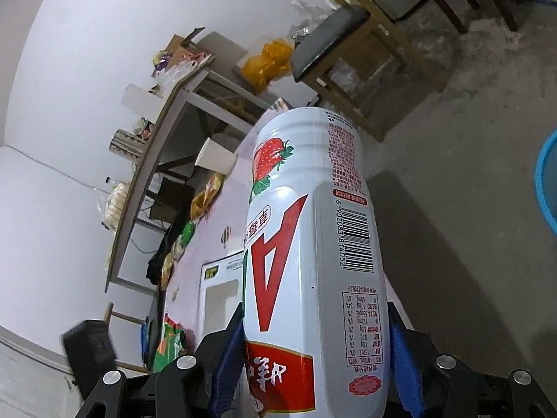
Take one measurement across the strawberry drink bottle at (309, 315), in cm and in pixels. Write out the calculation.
True size ≈ 5.6 cm
Opposite edges: (243, 319), (388, 312)
Apparent size = √((388 − 243)² + (319 − 312)²) = 145 px
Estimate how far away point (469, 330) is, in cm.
52.0
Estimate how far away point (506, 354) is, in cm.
43.7
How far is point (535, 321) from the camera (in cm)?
41.0
